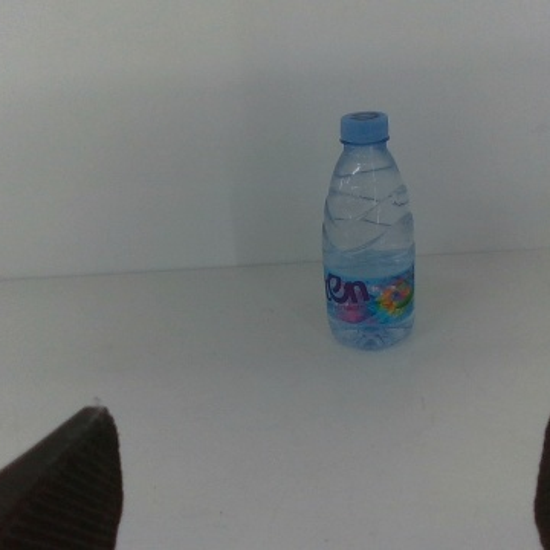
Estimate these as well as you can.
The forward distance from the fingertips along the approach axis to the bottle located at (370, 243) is 345 mm.
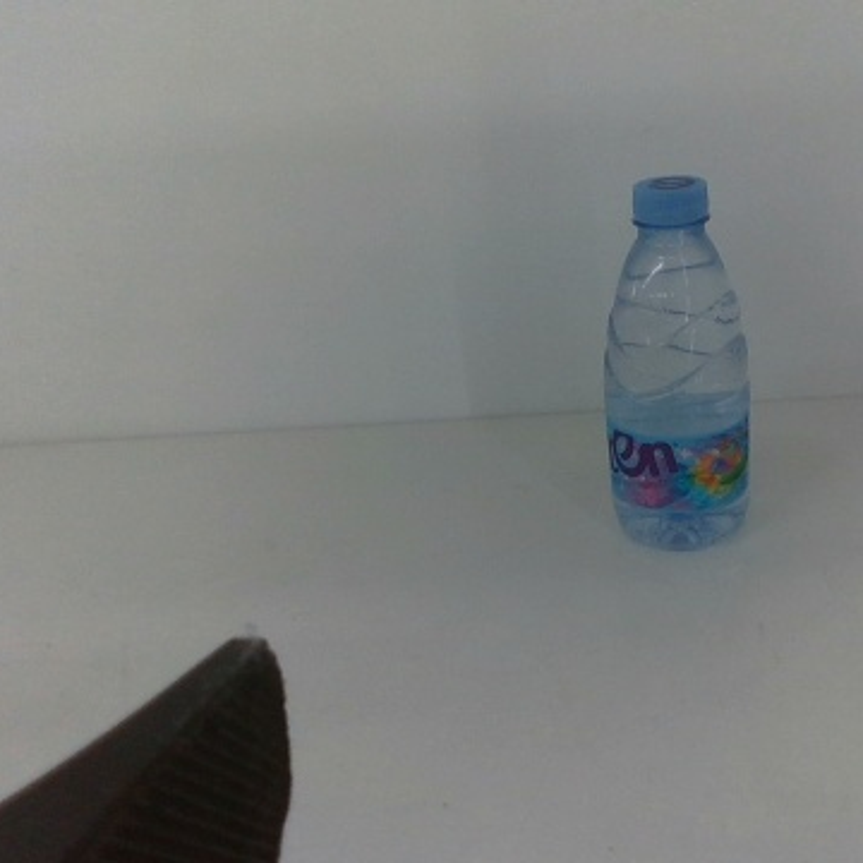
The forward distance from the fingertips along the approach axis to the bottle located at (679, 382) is 346 mm.
